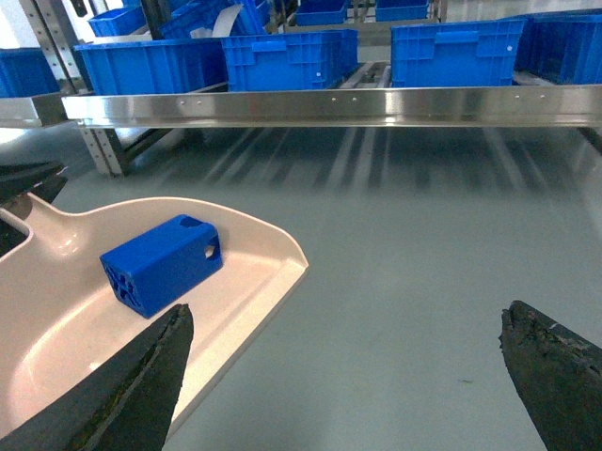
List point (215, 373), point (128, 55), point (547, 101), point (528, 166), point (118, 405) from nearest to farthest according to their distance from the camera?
point (118, 405) < point (215, 373) < point (547, 101) < point (128, 55) < point (528, 166)

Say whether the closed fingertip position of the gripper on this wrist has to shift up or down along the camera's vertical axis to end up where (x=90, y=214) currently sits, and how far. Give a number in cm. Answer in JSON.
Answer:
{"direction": "up", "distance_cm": 3.8}

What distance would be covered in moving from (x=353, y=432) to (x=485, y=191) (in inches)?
35.33

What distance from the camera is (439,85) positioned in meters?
1.020

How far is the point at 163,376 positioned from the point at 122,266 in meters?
0.211

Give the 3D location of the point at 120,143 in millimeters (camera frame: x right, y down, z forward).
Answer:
(-794, -384, 1597)

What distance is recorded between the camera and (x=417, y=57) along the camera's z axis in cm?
99.7

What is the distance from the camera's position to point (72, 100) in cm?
120.8

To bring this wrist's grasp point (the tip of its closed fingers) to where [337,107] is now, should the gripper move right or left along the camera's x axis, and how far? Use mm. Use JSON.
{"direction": "right", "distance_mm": 75}

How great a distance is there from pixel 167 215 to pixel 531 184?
126.0 cm

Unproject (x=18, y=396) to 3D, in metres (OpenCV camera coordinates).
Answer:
(-0.181, 0.103, 0.235)

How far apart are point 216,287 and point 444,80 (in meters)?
0.950

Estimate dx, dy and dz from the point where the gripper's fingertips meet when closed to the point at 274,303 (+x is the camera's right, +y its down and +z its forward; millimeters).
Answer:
(-34, 32, 187)

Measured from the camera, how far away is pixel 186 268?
0.300 metres

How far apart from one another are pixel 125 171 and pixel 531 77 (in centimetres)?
151.8

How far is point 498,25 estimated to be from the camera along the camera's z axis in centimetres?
85.9

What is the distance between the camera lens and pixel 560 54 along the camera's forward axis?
3.429 feet

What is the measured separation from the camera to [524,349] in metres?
0.087

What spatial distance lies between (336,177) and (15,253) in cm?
118.1

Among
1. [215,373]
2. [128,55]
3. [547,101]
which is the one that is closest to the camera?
[215,373]

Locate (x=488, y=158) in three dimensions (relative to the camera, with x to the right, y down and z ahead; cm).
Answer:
(68.4, -28.2, 140.9)

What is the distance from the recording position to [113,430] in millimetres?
68

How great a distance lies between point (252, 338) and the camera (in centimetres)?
27.1

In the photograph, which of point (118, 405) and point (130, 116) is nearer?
point (118, 405)

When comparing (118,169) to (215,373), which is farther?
(118,169)

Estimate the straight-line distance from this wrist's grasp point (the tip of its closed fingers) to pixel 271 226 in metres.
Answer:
0.226

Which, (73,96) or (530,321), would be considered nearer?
(530,321)
